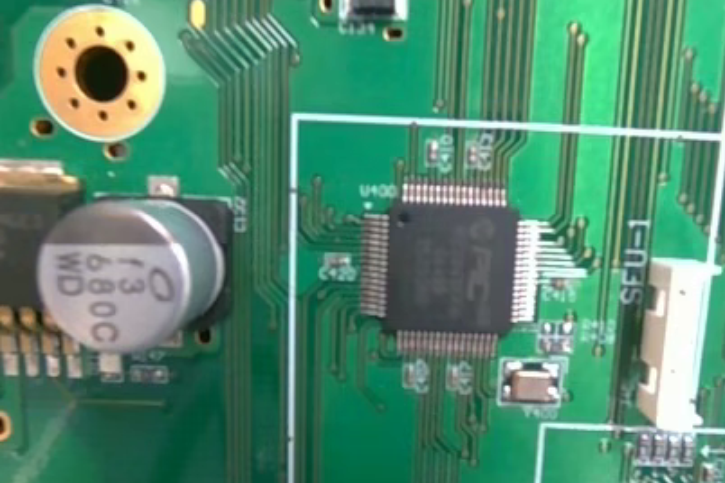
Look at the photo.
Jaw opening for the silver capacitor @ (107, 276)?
1.3cm or so.
